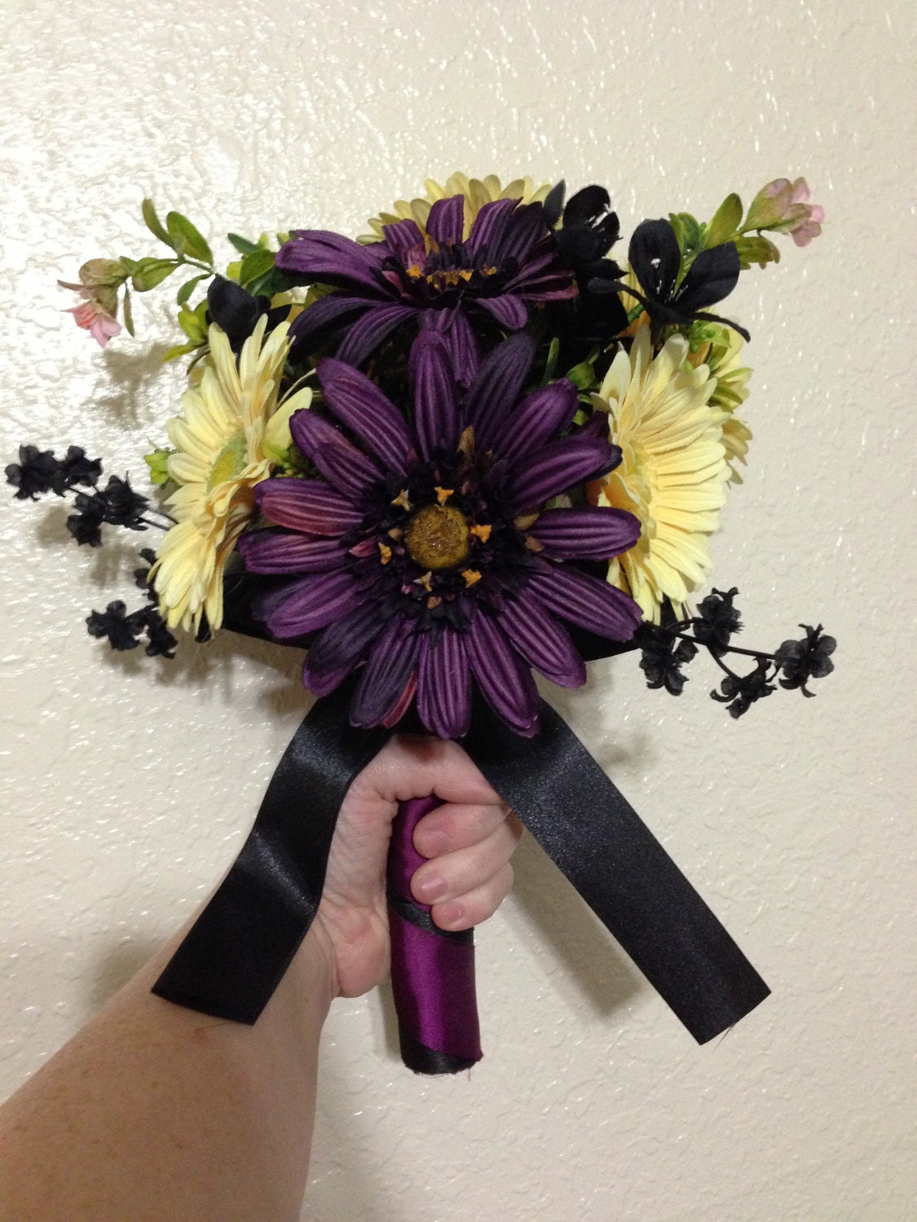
the black ribbon tail @ (619, 870) actual length ... 16.7 cm
the bouquet of flowers distance from lens ... 34.5 cm
the purple gerbera daisy @ (440, 540) physical width ... 12.9 cm
the bouquet of flowers real width ... 28.6 cm
width of the black berry sprig @ (718, 643) ... 4.4 cm
depth reading for the black berry sprig @ (718, 643) ... 37.5 cm
